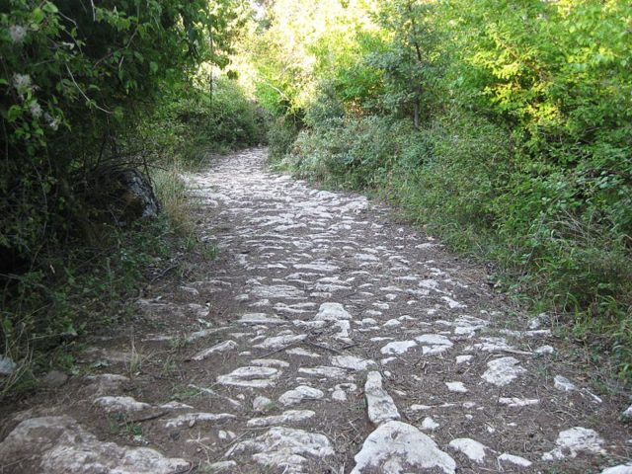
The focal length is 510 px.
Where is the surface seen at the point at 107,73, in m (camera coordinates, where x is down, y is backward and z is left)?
(-1.11, -3.45, 1.41)

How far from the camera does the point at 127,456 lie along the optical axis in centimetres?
242

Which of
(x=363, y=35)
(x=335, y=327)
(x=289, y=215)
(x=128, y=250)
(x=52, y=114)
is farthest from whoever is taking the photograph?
(x=363, y=35)

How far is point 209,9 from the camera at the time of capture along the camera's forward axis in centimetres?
462

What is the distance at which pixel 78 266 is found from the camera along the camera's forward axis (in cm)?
439

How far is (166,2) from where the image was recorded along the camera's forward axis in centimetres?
381

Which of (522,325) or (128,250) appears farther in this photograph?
(128,250)

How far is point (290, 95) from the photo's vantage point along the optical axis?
589 inches

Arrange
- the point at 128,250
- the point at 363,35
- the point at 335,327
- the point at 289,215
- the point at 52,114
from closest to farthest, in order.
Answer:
the point at 52,114 < the point at 335,327 < the point at 128,250 < the point at 289,215 < the point at 363,35

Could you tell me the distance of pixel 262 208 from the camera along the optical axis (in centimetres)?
856

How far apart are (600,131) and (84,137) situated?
16.4 feet

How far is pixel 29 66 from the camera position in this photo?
2863 mm

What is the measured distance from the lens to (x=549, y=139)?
604cm

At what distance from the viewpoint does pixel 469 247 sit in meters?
5.94

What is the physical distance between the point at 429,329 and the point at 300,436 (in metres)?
1.74

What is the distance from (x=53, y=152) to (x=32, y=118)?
102cm

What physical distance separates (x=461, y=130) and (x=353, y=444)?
5.63 meters

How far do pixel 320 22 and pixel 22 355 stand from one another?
12649 millimetres

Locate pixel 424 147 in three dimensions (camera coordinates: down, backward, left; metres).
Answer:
(-1.54, -8.77, -1.86)

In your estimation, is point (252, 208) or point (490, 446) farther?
point (252, 208)

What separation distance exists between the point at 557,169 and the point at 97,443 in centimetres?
484

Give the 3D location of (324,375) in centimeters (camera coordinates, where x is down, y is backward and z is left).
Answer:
(89, -329, -5)

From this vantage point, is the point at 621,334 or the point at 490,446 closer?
the point at 490,446
